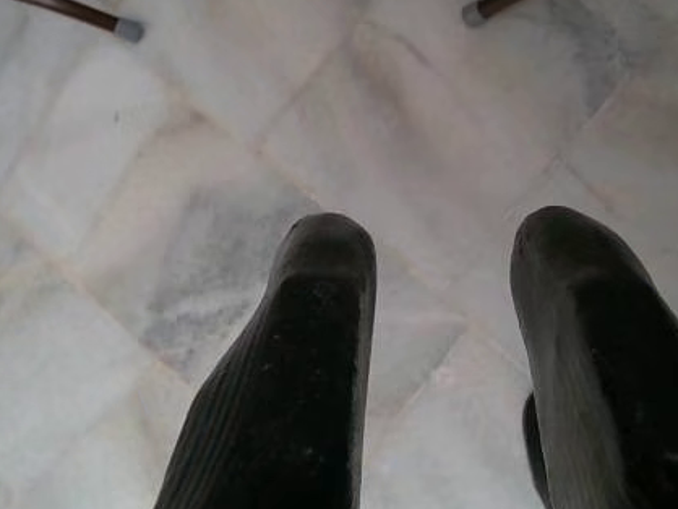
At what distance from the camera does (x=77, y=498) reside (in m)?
0.794

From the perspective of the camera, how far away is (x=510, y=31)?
71.4 centimetres

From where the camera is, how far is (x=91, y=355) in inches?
31.79

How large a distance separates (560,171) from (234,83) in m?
0.395

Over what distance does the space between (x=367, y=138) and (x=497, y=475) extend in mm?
380

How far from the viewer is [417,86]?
73.5 cm

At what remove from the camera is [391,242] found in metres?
0.721

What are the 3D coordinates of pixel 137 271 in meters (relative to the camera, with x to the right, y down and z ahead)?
(-0.232, 0.019, 0.803)

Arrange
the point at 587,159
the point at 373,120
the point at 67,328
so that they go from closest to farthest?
the point at 587,159 < the point at 373,120 < the point at 67,328

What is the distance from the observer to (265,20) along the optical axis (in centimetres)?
80.1

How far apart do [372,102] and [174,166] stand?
0.815ft

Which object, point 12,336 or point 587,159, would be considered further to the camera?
point 12,336

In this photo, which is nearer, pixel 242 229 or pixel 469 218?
pixel 469 218

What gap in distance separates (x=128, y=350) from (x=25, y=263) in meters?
0.181

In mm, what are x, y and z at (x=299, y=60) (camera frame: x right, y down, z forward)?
(-46, -229, 780)

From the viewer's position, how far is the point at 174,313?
2.572 feet

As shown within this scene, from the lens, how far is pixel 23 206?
86.1 cm
